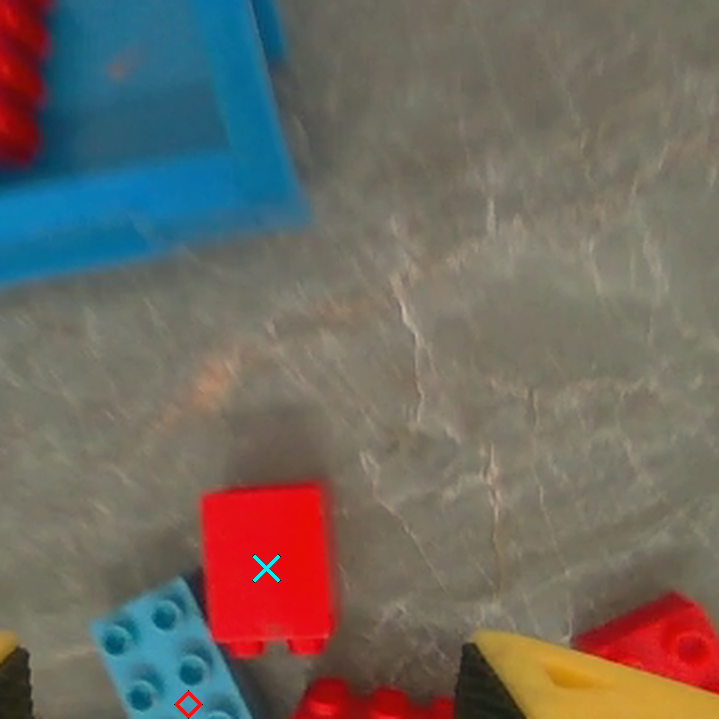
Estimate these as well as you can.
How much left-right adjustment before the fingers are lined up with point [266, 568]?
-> 0.7 cm right
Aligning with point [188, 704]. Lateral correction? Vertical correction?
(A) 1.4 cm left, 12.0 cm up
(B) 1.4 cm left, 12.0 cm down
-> (B) 1.4 cm left, 12.0 cm down
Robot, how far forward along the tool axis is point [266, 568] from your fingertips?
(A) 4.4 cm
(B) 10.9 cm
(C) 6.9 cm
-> (B) 10.9 cm
